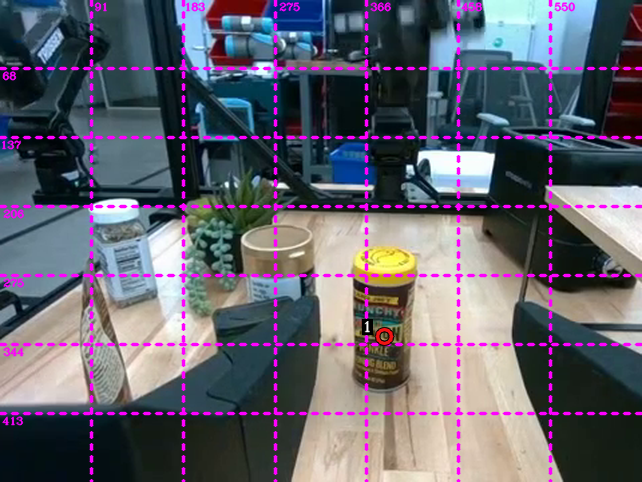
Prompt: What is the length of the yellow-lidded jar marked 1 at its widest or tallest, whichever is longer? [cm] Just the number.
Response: 11.3

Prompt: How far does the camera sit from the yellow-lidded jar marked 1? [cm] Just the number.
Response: 33.0

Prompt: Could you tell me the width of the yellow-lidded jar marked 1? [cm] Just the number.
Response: 4.4

